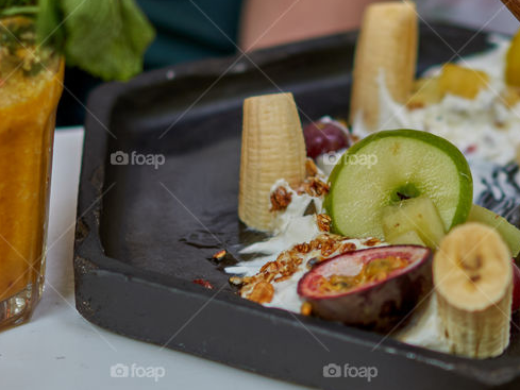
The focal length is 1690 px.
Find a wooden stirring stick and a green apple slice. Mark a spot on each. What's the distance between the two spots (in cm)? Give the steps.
Wooden stirring stick: at (517, 4), depth ~ 68.2 cm
Green apple slice: at (397, 181), depth ~ 67.8 cm
Offset across the image ~ 8.6 cm
Depth offset = 68.2 - 67.8 = 0.4 cm
Total distance = sqrt(offset across the image**2 + depth offset**2) = sqrt(8.6**2 + 0.4**2) = 8.6 cm
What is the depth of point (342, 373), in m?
0.620
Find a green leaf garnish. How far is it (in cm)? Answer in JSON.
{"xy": [73, 12], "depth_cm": 61.1}
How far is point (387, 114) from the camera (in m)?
0.793
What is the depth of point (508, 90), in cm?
80.9
